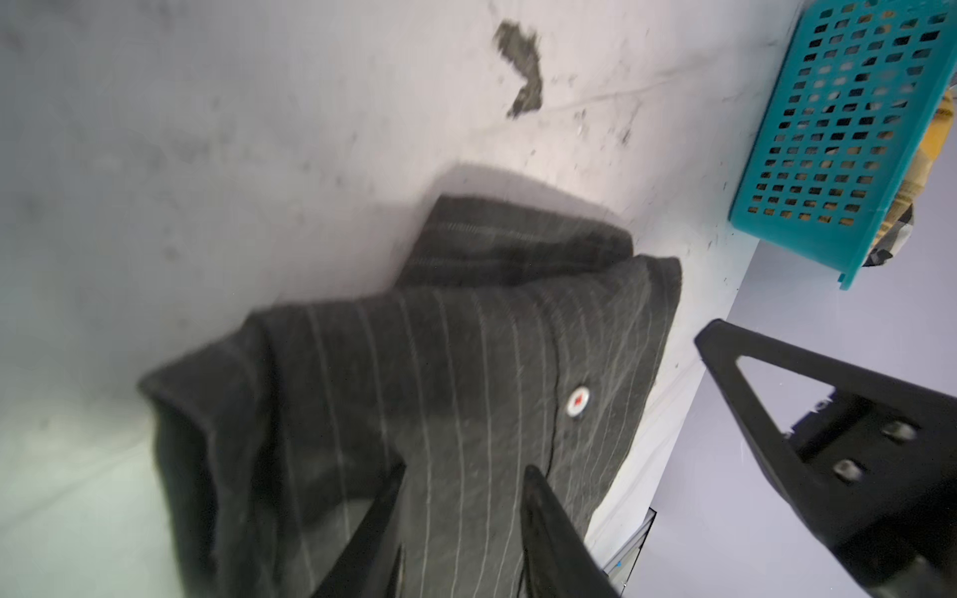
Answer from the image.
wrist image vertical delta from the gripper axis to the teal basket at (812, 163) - up 53 mm
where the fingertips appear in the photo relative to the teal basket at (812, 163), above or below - below
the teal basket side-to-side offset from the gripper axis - right 309 mm
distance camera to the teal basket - 299 mm
